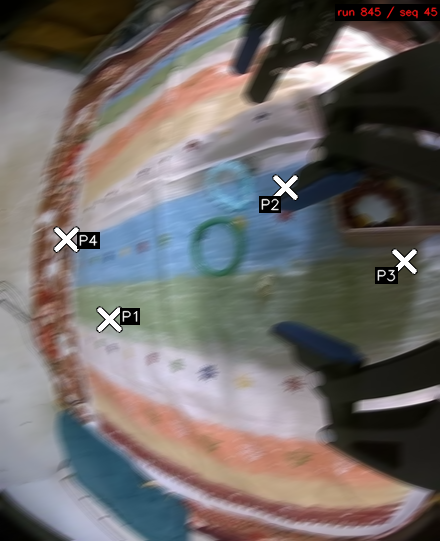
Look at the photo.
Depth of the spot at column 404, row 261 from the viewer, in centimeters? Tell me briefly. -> Around 14.4 centimetres.
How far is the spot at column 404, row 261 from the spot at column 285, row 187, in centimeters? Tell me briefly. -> About 15.2 centimetres apart.
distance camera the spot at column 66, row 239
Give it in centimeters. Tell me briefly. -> I'd estimate 54.1 centimetres.
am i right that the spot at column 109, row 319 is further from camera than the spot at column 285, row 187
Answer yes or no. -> Yes
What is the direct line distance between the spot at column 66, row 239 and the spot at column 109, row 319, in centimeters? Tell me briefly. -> My estimate is 37.0 centimetres.
